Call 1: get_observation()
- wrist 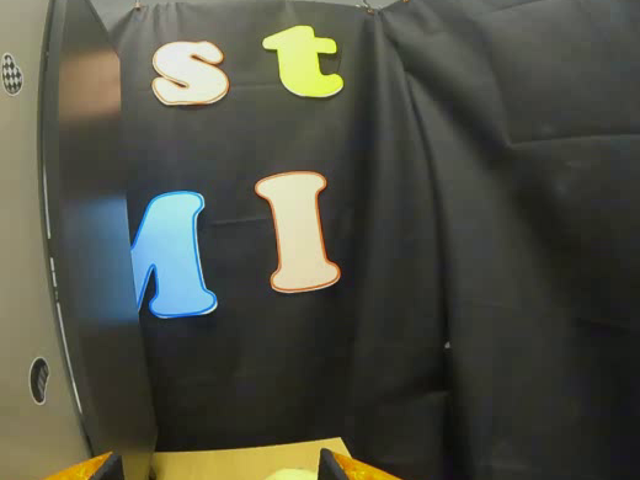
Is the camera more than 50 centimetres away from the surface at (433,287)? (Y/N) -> Y.
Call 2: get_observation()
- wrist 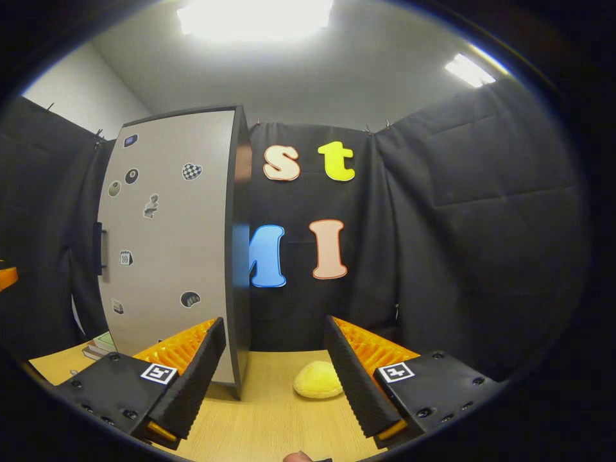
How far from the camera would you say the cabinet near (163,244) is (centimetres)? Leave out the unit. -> 36.3
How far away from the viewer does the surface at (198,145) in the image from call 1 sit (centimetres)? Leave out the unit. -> 86.0
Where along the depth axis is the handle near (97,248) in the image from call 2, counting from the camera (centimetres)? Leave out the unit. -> 29.9
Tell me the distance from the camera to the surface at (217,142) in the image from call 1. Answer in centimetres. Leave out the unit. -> 87.6
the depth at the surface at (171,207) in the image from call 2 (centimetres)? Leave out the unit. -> 37.4
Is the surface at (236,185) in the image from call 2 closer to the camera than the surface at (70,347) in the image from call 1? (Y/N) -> N.
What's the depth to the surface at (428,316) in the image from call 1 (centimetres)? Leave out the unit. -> 90.8
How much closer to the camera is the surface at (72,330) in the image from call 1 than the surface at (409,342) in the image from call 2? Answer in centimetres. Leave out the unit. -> 44.3
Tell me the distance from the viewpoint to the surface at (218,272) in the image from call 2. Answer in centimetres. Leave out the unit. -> 38.1
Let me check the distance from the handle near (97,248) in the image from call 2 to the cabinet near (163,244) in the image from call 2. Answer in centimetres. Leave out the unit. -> 20.8
